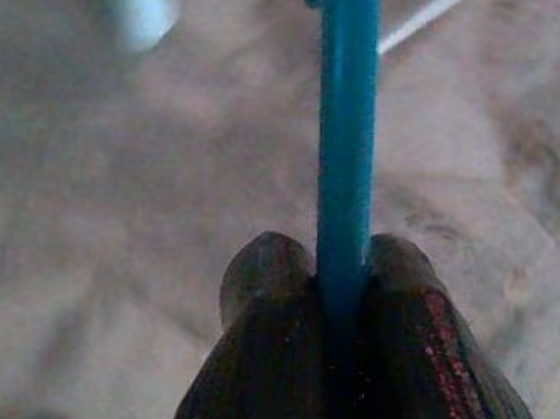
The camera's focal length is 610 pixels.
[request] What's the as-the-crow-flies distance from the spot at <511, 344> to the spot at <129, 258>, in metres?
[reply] about 0.462 m
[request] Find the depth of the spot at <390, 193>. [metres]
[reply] about 0.752 m
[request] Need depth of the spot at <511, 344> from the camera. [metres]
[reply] about 0.727 m
